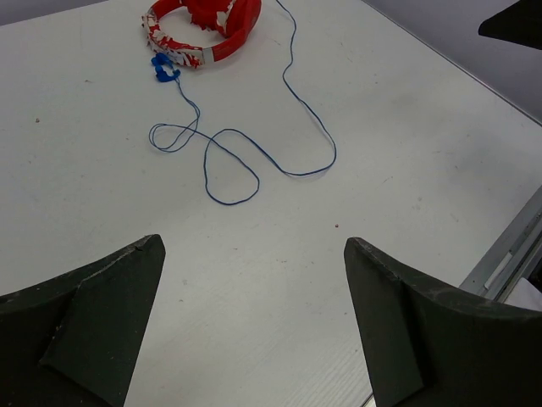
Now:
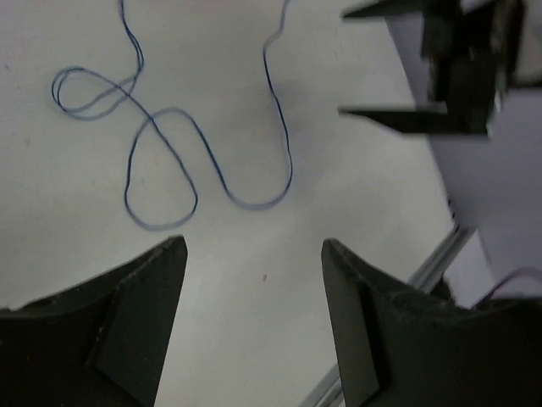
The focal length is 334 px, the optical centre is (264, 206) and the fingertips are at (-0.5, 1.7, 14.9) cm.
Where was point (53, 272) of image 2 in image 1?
[172, 239]
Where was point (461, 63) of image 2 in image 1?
out of view
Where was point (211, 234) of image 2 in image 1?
[277, 201]
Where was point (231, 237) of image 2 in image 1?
[295, 200]
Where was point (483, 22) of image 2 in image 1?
out of view
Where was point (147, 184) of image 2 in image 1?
[219, 178]
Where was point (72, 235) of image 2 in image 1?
[178, 216]
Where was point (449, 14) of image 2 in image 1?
out of view
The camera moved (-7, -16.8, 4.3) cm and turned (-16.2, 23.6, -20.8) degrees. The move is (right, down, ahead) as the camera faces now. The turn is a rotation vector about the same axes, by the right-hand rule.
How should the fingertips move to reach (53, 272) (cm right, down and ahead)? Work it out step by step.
Same point in image 1: (172, 239)
Lens distortion: small
With the camera's turn undone = (172, 239) rotated by (16.2, -23.6, 20.8) degrees = (2, 66)
Disparity in y = 66 - 272 = -206 px
Pixels from centre = 66 - 206 = -140 px
Depth = (focal length * move down - pixels from centre * move ahead) / disparity = (334 * (-16.8) - (-140) * 4.3) / (-206) = (-5611.2 - (-602)) / (-206) = -5009.2 / (-206) = 24.3 cm
Right of the camera ~ -15.6 cm
Down from the camera ~ 4.9 cm
From the fingertips = (right, down, depth) - fingertips = (-15.6, 4.9, 24.3) - (-0.5, 1.7, 14.9) = (-15.1, 3.2, 9.4) cm
Would the fingertips close on that exact spot? no
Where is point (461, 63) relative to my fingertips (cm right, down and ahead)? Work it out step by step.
Same point in image 1: out of view, so can't triangulate
Depth by eye ~ 25.8 cm
Right of the camera ~ 15.5 cm
Down from the camera ~ -11.3 cm
From the fingertips = (right, down, depth) - fingertips = (15.5, -11.3, 25.8) - (-0.5, 1.7, 14.9) = (16.0, -13.0, 10.9) cm
Would the fingertips close on that exact spot? no
